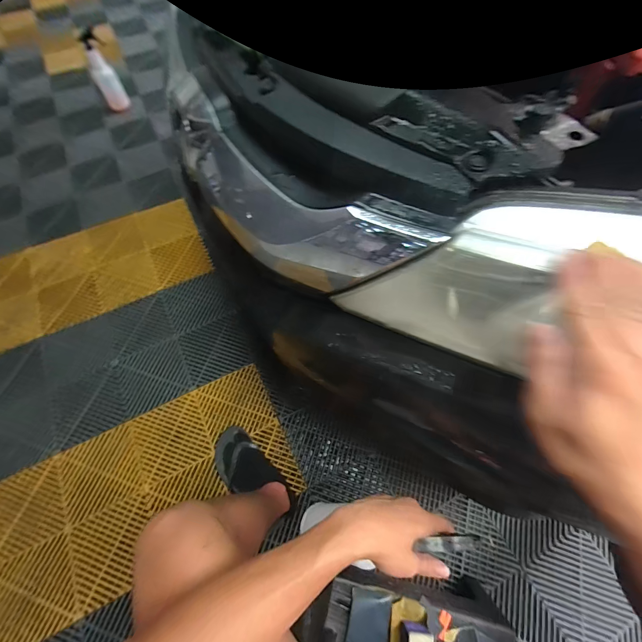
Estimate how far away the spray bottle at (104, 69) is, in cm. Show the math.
Edge pixels: (84, 29), (122, 112)
Actual size ≈ 39.8 cm
Size in the image = √((122 - 84)² + (112 - 29)²) = 91 px
Focal length ≈ 310 px
Depth = focal length × actual size / size in the image = 310 × 39.8 / 91 = 135.6 cm
